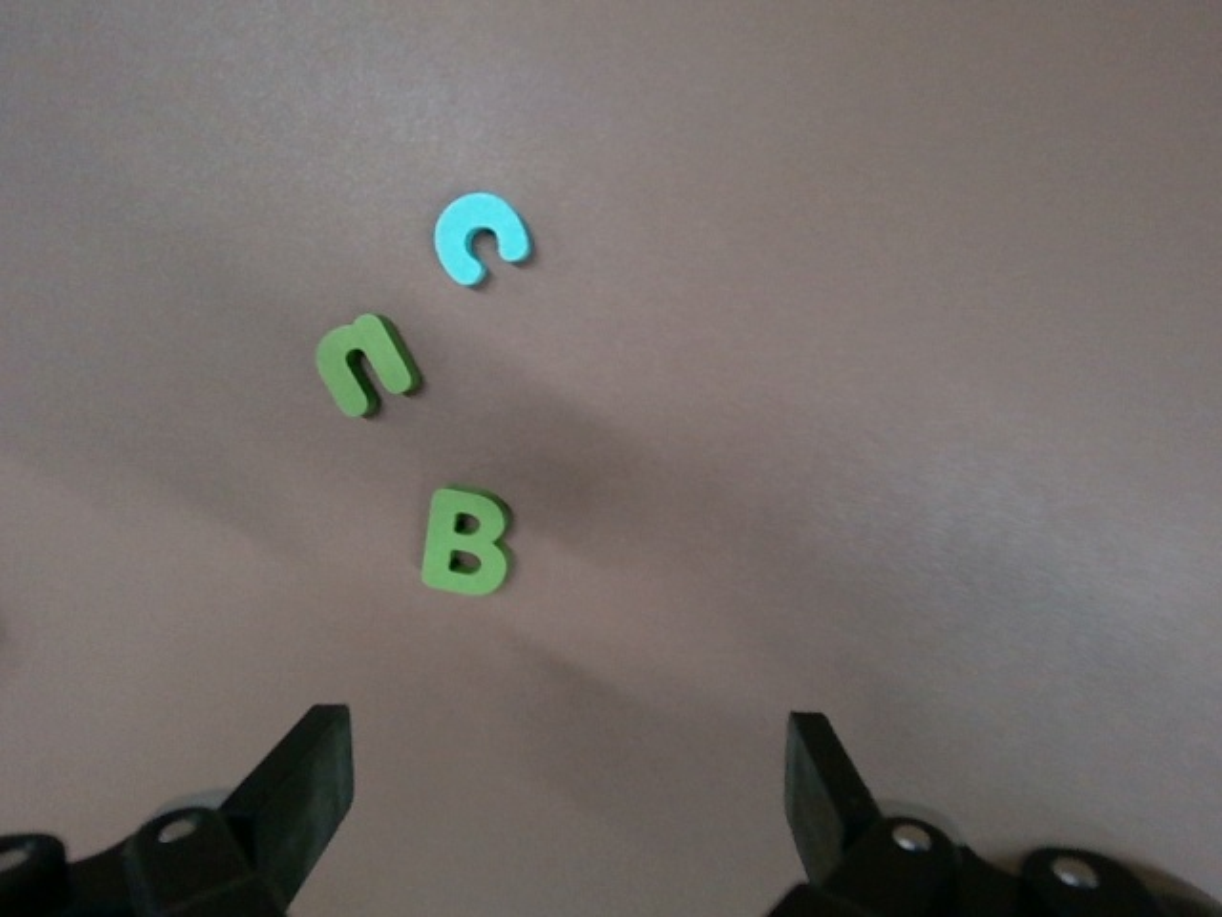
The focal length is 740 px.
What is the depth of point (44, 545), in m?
0.23
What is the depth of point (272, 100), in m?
0.20
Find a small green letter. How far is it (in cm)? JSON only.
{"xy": [468, 558], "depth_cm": 22.7}
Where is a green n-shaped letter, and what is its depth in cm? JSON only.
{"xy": [371, 339], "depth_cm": 20.8}
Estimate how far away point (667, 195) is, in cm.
20.7
